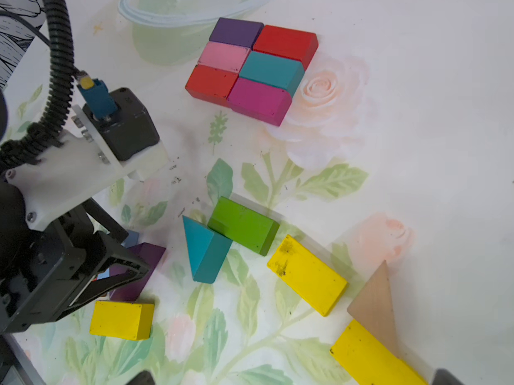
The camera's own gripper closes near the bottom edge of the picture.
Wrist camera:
Operator check: the green rectangle located at <243, 224> left or right of TCP?
left

If the hand keeps moving straight where it points, how far until the fingertips are level with the tan triangle located at <375, 303>, in cm?
approximately 7.7 centimetres

Looking at this frame, should the TCP go left to align with the teal triangle located at <204, 248>? Reply YES or NO.
YES

What's the along-axis gap between the gripper tips and the green rectangle located at <243, 224>, in cm?
approximately 15.2 centimetres

distance left right from fingers to the tan triangle located at <375, 303>, in cm?
5.3 centimetres to the right

How far forward along the tool axis does the teal triangle located at <204, 248> sit relative to the gripper's fingertips, in cm?
approximately 13.4 centimetres

